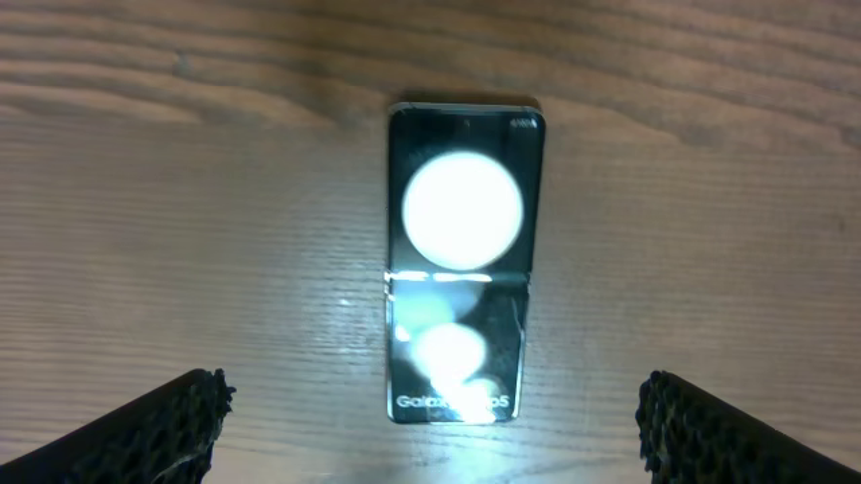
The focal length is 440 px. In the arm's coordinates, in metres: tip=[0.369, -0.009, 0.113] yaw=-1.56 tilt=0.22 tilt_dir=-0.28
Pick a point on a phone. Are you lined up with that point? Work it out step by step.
Phone: at (464, 147)
Spot straight below the gripper: (416, 255)
Offset right in the image ≈ 0.021 m
Offset up in the image ≈ 0.050 m
Image right, in the arm's axes = (cos(yaw), sin(yaw)) = (cos(-1.56), sin(-1.56)) = (0.011, -1.000)
Image up, in the arm's axes = (-sin(yaw), cos(yaw)) = (1.000, 0.011)
Move = offset right · image right + offset up · image up = 0.021 · (0.011, -1.000) + 0.050 · (1.000, 0.011) = (0.050, -0.020) m
New position = tip + move = (0.369, -0.009) + (0.050, -0.020) = (0.419, -0.029) m
Distance to move = √(0.050² + (-0.020)²) = 0.054 m
Lined up (within 0.02 m)? 0.054 ≥ 0.02, so no
